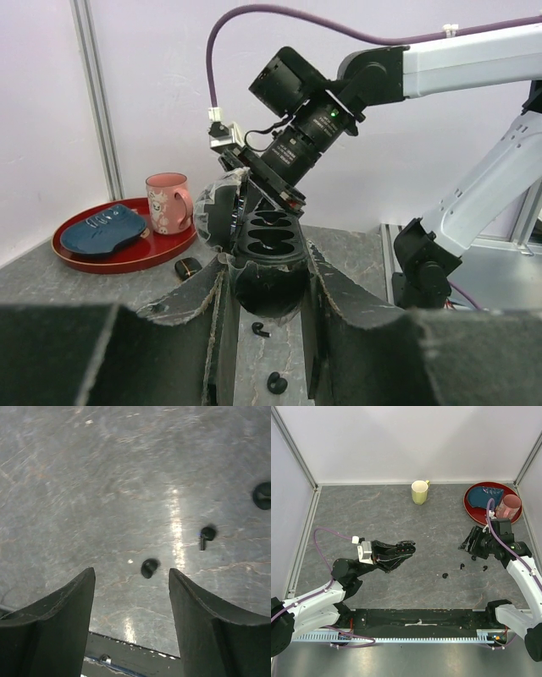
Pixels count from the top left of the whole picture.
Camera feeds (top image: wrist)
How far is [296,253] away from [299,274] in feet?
0.047

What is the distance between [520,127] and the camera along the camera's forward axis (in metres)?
0.399

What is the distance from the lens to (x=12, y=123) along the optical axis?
646mm

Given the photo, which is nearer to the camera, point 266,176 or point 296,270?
point 296,270

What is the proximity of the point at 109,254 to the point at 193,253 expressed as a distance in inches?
6.18

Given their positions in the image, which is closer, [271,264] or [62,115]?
[271,264]

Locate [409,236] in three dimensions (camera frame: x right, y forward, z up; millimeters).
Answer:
(195, 484, -47)

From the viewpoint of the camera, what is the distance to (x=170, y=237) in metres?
0.725

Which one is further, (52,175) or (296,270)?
(52,175)

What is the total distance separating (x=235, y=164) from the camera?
391mm

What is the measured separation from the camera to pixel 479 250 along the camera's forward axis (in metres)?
0.710

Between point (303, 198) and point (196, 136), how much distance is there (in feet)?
1.593

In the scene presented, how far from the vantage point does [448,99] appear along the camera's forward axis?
664 millimetres

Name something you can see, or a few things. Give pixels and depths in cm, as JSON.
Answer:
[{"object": "red tray", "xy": [128, 256], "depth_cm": 65.2}, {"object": "pink mug", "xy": [167, 203], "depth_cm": 69.3}, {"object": "charging case", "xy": [188, 268], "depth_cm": 59.6}]

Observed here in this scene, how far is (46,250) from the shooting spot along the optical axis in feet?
2.214

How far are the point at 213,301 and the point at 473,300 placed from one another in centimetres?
59.6

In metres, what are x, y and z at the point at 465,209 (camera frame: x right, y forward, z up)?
(0.248, 0.428, -0.007)

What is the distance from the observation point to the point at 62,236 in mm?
665
